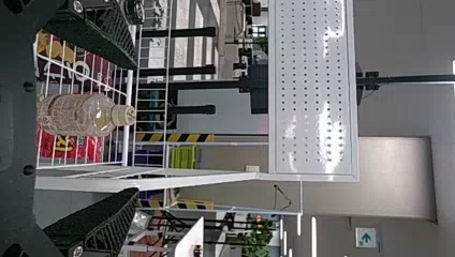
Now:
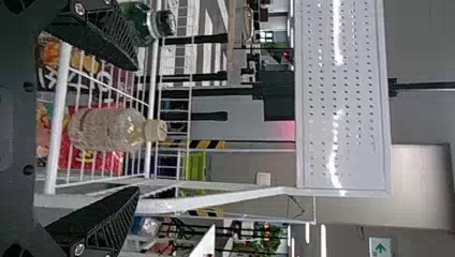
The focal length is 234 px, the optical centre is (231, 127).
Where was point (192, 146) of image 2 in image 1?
[182, 139]
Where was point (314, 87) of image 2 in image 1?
[287, 76]
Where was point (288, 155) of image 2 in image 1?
hidden
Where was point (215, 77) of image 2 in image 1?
[203, 71]
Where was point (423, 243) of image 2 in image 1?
[405, 232]
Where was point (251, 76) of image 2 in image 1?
[243, 71]
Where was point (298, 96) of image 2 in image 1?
[271, 85]
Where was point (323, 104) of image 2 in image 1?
[295, 93]
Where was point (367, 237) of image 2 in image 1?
[354, 227]
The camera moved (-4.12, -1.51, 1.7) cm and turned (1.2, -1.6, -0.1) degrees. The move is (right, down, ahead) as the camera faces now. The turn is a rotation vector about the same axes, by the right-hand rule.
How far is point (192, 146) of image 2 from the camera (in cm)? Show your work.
In image 1: (182, 139)
Lens distortion: small
Without the rotation = (182, 139) rotated by (-1.2, 1.6, 0.1) degrees = (189, 144)
Disparity in x = 189 - 192 = -3 px, too small to triangulate
Depth by eye: about 223.3 cm
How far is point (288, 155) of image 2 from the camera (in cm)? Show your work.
In image 1: hidden, so can't triangulate
Depth by eye: about 207.1 cm
